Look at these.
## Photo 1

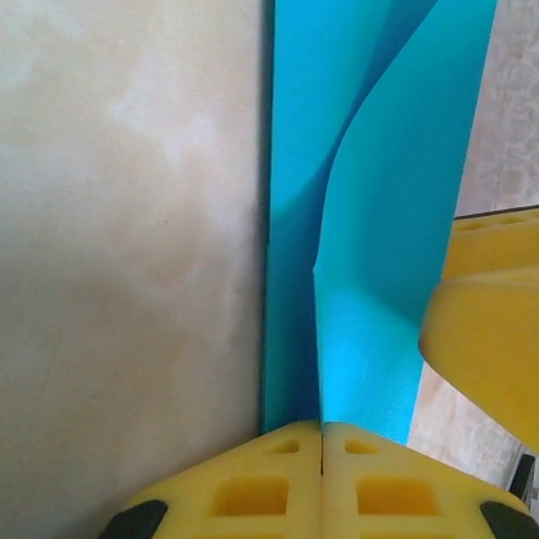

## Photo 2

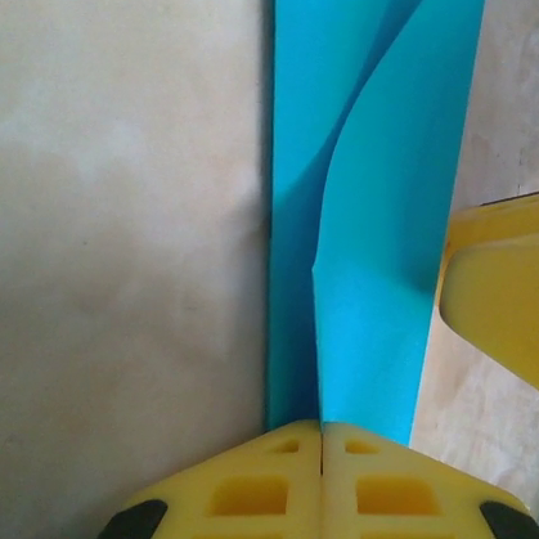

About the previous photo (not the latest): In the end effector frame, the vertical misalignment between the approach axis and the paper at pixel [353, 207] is four centimetres up.
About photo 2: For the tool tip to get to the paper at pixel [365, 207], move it one centimetre right, four centimetres up and three centimetres forward.
